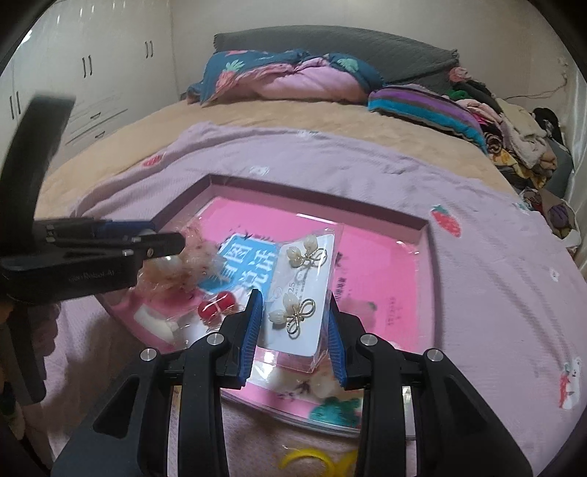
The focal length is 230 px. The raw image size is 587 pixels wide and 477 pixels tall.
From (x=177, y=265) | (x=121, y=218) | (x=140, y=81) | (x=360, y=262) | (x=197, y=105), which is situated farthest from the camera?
(x=140, y=81)

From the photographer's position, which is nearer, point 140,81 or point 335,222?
point 335,222

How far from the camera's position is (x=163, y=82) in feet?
5.812

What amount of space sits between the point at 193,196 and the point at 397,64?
1.843 meters

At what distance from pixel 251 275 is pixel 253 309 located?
0.116 metres

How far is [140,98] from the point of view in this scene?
160.9 cm

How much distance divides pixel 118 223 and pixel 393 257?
279 mm

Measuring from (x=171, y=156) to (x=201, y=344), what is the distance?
45.5cm

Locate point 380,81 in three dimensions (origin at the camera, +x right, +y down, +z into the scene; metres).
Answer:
(0.462, -0.825, 0.883)

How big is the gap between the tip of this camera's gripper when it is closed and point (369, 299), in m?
0.099

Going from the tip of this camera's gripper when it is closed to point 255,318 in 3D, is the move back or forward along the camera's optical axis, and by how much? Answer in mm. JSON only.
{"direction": "back", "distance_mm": 30}

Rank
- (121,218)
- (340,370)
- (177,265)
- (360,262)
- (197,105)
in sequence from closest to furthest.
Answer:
1. (340,370)
2. (177,265)
3. (360,262)
4. (121,218)
5. (197,105)

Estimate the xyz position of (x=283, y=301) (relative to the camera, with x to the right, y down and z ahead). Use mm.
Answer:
(-4, 31, 112)

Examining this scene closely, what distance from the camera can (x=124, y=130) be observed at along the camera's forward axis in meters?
0.856

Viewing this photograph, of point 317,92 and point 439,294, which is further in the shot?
point 317,92

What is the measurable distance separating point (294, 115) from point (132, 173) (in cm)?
58.7

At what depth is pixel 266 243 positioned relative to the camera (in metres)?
0.247

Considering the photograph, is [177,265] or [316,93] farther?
[316,93]

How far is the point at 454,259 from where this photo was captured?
22.4 centimetres

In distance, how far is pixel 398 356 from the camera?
0.211 ft

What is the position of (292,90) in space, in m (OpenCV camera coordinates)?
(0.006, -0.749, 0.937)

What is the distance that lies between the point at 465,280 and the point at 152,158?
0.576 m

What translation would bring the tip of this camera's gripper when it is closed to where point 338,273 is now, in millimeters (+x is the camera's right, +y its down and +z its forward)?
(45, -5, 89)

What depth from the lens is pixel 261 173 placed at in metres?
0.350

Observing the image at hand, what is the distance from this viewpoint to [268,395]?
13.7cm

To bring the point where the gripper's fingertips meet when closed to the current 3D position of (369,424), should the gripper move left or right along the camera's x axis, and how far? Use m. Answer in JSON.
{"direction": "right", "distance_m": 0.019}

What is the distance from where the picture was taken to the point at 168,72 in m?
1.764
